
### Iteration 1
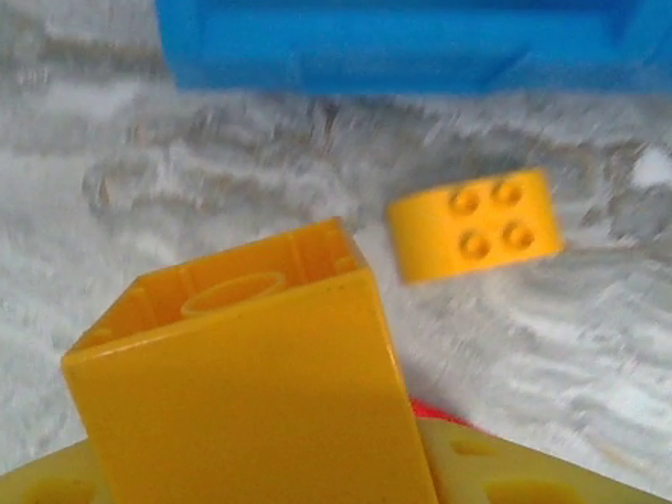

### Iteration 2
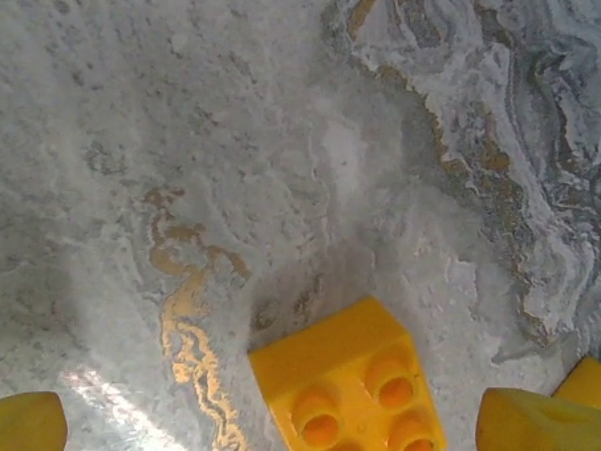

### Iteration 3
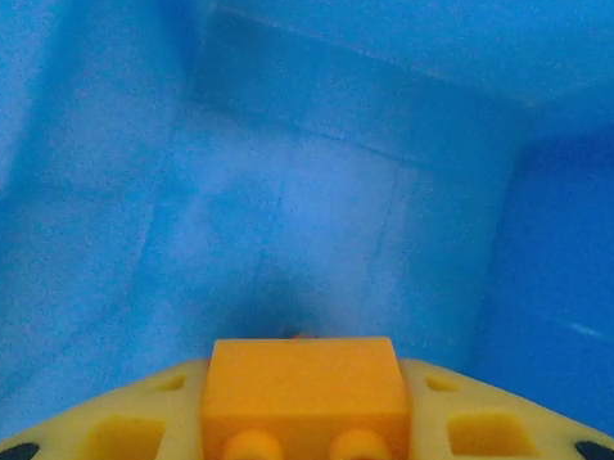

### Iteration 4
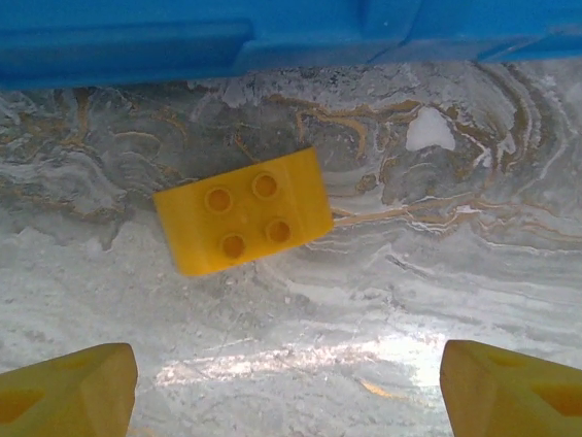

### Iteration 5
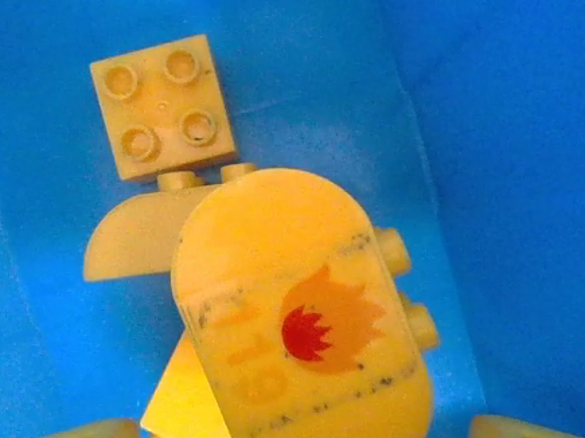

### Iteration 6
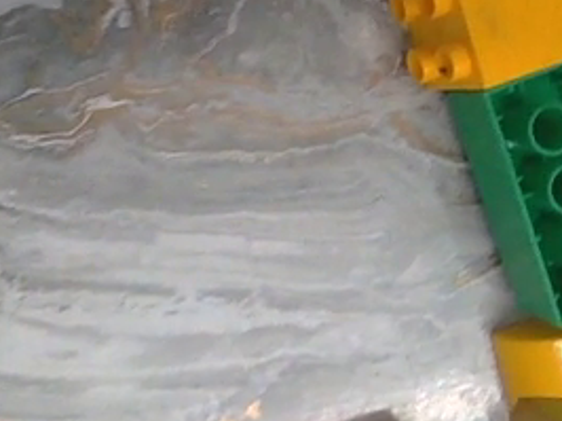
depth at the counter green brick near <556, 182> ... 23 cm
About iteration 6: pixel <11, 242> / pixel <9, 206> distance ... 1 cm
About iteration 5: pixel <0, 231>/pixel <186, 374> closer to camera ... pixel <186, 374>
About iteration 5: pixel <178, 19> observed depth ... 16 cm
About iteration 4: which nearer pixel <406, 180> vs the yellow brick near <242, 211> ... the yellow brick near <242, 211>
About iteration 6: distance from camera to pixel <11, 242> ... 20 cm
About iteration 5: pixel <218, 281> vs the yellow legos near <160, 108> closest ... pixel <218, 281>
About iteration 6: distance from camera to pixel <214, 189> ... 22 cm
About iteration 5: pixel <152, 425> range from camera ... 13 cm
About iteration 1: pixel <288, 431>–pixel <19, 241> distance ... 19 cm
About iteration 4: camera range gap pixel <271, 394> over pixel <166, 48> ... 7 cm
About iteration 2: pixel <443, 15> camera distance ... 11 cm
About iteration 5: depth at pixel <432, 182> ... 15 cm
